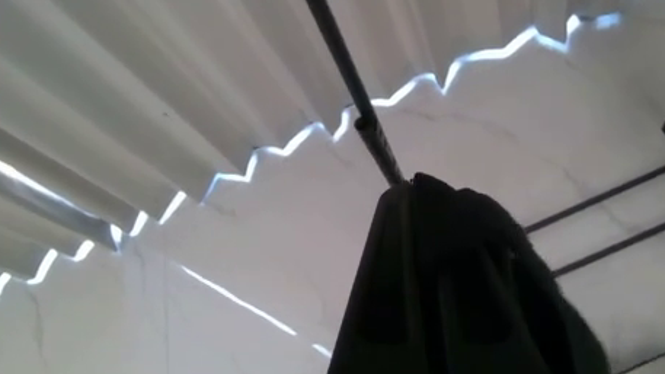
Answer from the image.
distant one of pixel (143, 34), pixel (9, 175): pixel (9, 175)
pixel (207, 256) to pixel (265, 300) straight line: 0.28m
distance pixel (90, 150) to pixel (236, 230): 0.48m
